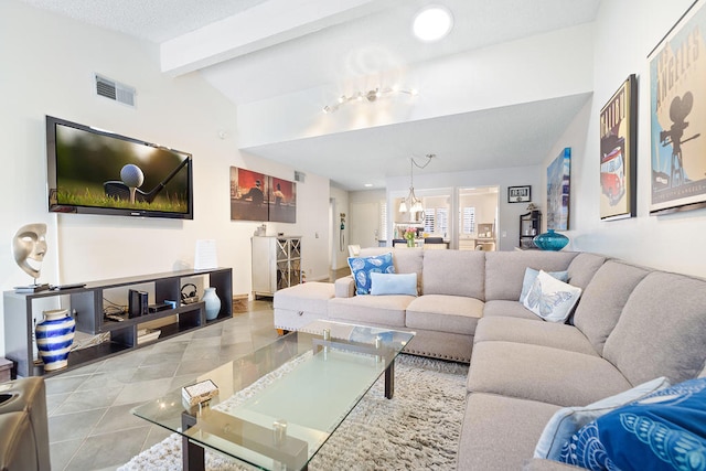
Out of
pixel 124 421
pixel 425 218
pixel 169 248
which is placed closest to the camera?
pixel 124 421

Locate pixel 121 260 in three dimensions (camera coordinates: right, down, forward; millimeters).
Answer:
(-2314, 254, 2877)

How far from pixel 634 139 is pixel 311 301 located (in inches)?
104

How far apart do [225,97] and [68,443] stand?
3967 mm

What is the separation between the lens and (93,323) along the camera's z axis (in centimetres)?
234

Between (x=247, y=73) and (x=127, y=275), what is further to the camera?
(x=247, y=73)

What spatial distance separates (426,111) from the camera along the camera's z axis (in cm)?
311

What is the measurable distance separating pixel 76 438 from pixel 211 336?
146cm

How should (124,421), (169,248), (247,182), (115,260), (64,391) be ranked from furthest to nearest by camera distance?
(247,182) → (169,248) → (115,260) → (64,391) → (124,421)

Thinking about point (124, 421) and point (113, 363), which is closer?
point (124, 421)

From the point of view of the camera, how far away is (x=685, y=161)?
1.29 metres

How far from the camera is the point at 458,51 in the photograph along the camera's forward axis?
2.93 m

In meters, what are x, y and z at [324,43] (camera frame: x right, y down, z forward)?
(-0.29, -2.01, 3.01)

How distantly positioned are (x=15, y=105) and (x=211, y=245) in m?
1.89

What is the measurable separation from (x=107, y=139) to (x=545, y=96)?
4.08 metres

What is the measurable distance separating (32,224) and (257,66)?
2.67 metres

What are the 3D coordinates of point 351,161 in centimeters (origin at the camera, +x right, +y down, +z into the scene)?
(-3, -132, 511)

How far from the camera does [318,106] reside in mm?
3699

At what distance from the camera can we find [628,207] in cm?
183

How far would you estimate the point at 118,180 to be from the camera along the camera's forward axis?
277cm

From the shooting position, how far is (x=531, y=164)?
5375mm

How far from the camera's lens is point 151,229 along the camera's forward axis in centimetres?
316
